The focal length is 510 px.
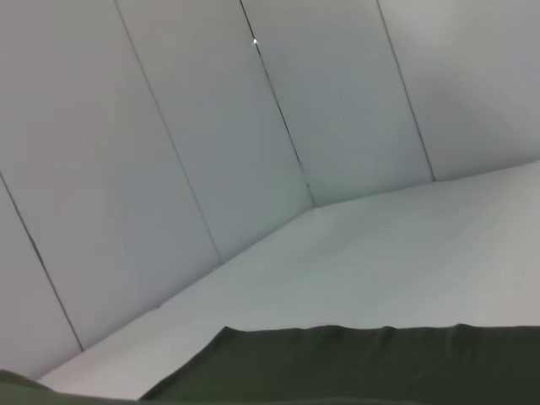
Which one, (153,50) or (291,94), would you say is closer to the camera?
(153,50)

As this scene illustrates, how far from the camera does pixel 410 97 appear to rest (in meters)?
1.16

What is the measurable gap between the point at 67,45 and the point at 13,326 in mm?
557

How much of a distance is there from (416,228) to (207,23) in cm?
76.5

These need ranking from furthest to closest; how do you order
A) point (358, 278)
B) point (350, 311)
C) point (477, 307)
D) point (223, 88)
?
point (223, 88), point (358, 278), point (350, 311), point (477, 307)

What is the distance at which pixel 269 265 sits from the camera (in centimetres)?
105.8

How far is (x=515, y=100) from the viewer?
101.8cm

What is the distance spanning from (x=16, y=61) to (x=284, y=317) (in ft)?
2.31

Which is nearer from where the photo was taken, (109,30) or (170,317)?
(170,317)

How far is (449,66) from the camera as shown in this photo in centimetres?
107.8

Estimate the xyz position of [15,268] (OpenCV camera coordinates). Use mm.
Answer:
(-464, 115, 923)

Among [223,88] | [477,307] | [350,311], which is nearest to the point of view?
[477,307]

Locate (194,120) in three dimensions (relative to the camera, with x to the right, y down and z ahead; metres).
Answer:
(-0.195, -0.204, 1.238)

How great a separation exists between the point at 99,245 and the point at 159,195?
0.583ft

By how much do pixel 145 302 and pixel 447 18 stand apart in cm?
85.5

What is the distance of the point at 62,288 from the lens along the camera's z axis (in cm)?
97.3

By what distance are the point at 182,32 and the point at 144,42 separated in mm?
116

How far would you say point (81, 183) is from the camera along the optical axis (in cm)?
102.5

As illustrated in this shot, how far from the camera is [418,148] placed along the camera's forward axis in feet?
3.92

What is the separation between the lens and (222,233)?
4.092 ft

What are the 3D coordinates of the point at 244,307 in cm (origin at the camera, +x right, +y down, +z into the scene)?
(-5.1, 17.2, 85.3)

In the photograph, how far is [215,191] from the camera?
1.25 metres

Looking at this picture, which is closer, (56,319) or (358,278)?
(358,278)
